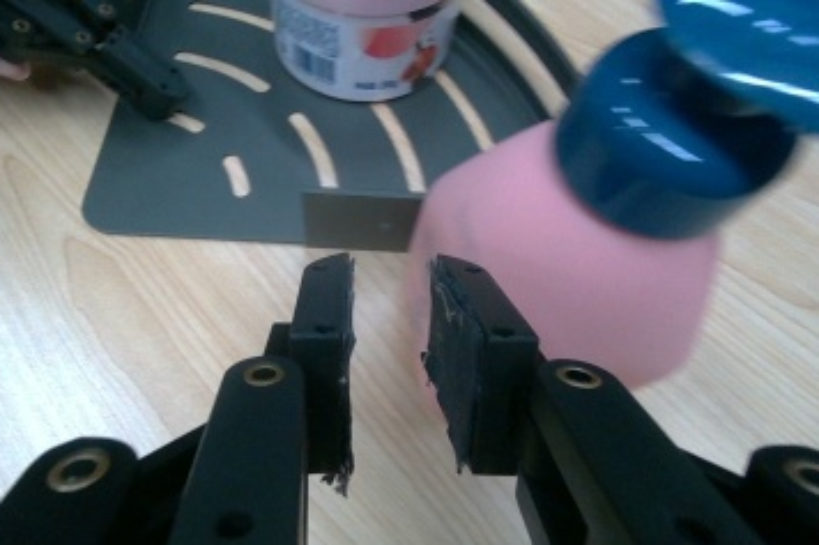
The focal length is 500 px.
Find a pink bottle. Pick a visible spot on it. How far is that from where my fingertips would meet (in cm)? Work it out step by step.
Where the fingertips would meet: pixel (381, 304), depth ≈ 11.2 cm
Pink bottle: pixel (585, 210), depth ≈ 10.1 cm
Ahead = object depth − fingertip depth = 10.1 − 11.2 = -1.1 cm
Right of the fingertips ≈ 4.1 cm
Down from the fingertips ≈ -2.0 cm
Total distance = √(ahead² + right² + down²) = √((-1.1)² + 4.1² + (-2.0)²) = 4.7 cm
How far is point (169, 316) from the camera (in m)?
0.20
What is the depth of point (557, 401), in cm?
6.5
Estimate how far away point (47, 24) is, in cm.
19.6
